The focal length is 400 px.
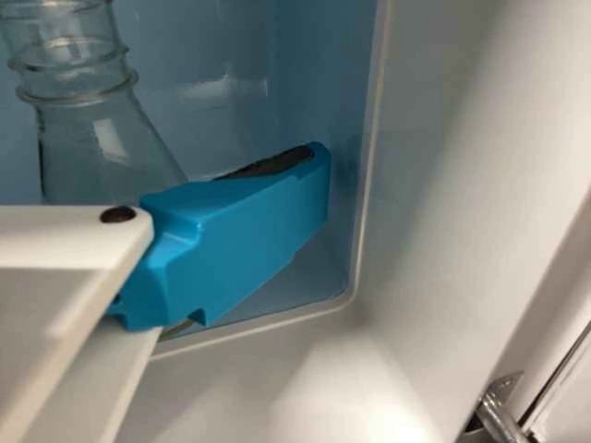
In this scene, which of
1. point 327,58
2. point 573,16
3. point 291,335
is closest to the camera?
point 573,16

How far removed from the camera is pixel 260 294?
0.204m

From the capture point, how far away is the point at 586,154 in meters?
0.078

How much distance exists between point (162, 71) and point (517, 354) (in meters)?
0.219

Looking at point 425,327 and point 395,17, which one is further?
point 425,327

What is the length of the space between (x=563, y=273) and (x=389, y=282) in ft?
0.227

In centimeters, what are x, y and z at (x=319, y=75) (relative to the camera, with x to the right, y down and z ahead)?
(1.2, -6.3, 17.2)

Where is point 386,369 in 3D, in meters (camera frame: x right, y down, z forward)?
(0.040, 0.062, 0.171)

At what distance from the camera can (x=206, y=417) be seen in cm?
16.2

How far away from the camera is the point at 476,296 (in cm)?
11.5

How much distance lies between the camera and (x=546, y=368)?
0.114 metres

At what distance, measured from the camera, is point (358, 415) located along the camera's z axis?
0.161 m

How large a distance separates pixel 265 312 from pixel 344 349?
4.2 cm

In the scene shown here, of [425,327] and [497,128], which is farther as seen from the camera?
[425,327]

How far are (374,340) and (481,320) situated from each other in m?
0.071

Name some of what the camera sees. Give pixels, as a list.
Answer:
- flask (92, 138)

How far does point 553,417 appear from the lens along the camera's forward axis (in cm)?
11.8

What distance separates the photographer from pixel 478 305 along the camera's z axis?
0.115 metres
